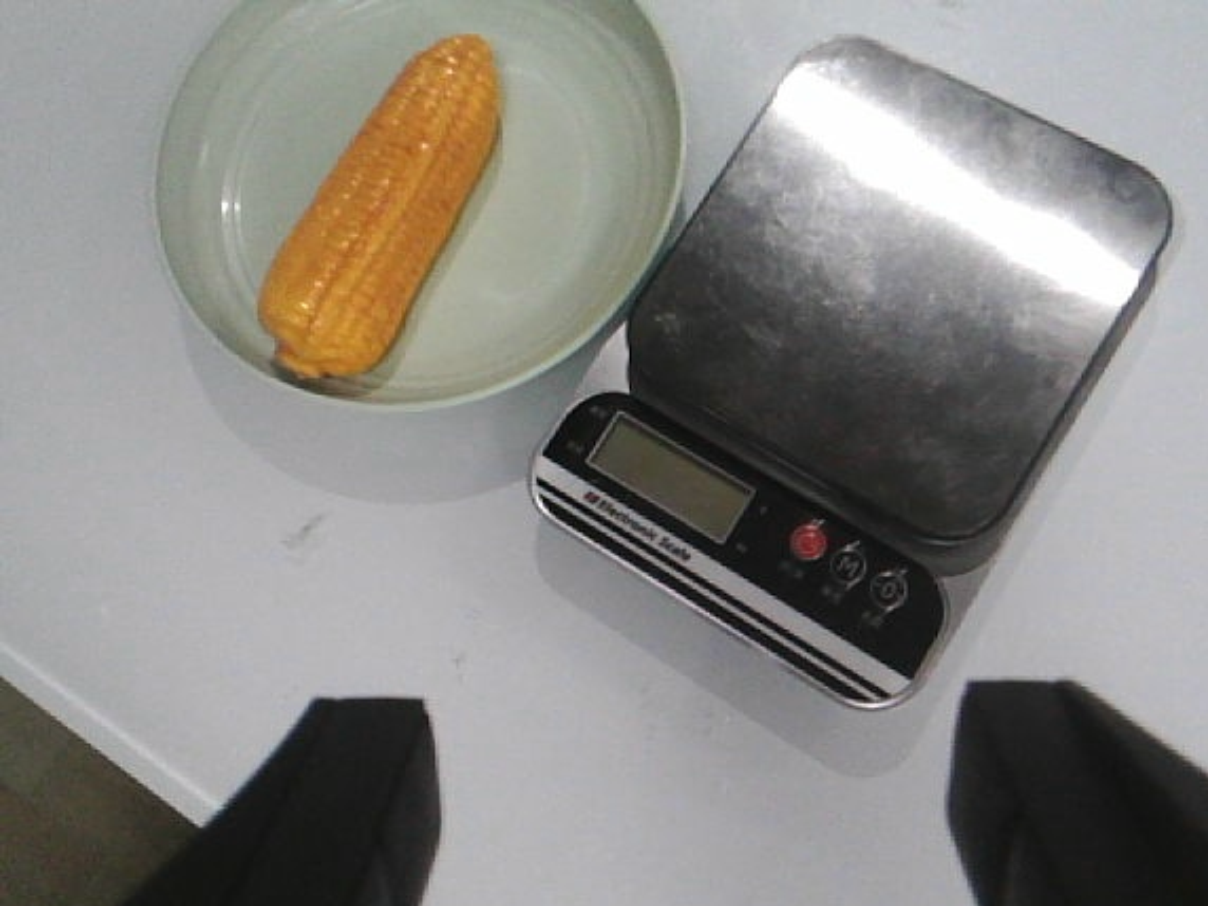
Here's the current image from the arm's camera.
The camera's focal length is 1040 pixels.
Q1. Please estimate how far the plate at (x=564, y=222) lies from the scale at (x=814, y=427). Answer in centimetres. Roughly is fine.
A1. 13 centimetres

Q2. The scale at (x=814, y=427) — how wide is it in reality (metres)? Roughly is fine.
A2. 0.14 metres

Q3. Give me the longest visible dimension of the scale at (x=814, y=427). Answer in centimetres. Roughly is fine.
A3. 20 centimetres

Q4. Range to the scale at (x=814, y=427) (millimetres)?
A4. 329 millimetres

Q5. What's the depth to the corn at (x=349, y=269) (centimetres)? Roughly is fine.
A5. 35 centimetres

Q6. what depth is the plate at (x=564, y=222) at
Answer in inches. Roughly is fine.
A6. 15 inches

